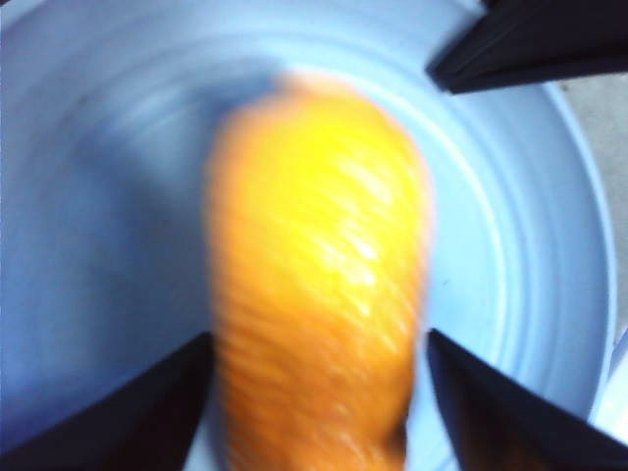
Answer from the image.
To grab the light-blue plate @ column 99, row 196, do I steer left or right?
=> I'd say left.
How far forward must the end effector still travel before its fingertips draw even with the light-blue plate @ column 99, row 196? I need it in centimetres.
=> Roughly 2.3 cm.
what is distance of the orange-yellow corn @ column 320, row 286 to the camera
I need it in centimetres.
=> I'd estimate 10.7 cm.
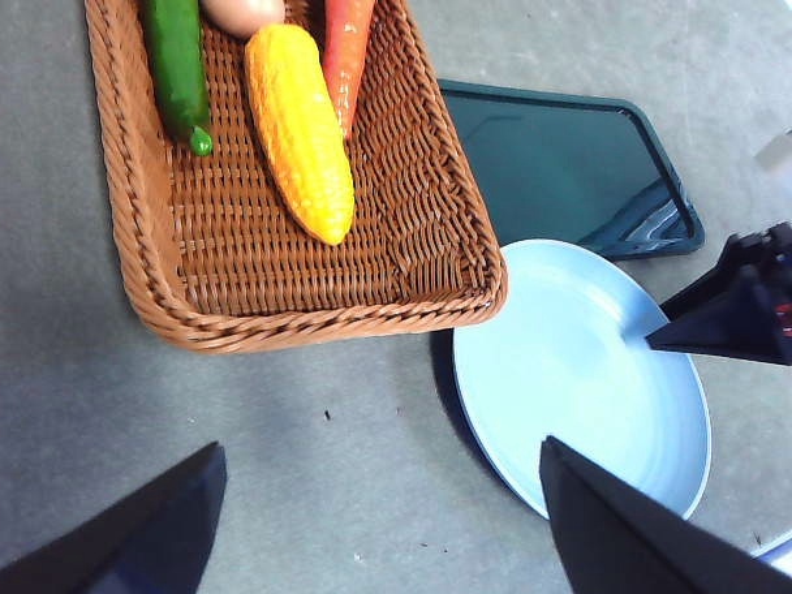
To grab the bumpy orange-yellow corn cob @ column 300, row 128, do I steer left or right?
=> I'd say left.
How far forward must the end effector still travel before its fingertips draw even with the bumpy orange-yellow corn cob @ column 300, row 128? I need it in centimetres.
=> Roughly 23.3 cm.
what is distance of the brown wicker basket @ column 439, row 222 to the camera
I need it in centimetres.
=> I'd estimate 35.1 cm.
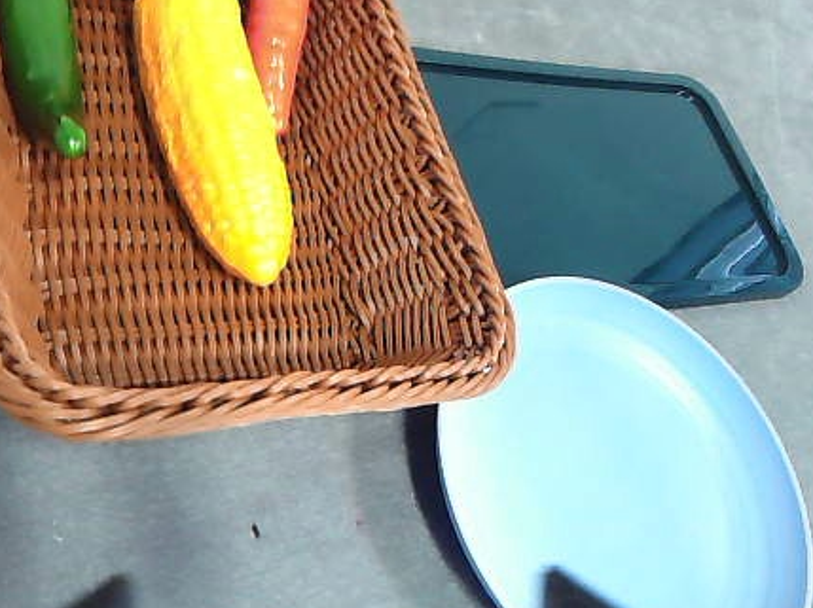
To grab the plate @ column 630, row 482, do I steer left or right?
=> I'd say right.
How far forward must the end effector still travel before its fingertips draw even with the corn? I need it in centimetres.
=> Roughly 23.3 cm.
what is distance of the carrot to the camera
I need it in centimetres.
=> I'd estimate 37.5 cm.
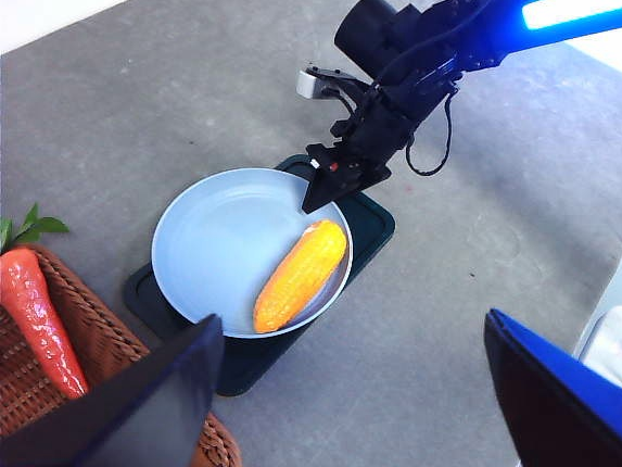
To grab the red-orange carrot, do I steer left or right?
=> I'd say left.
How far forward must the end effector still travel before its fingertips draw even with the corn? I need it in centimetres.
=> Roughly 32.7 cm.
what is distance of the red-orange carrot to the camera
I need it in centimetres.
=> I'd estimate 40.8 cm.
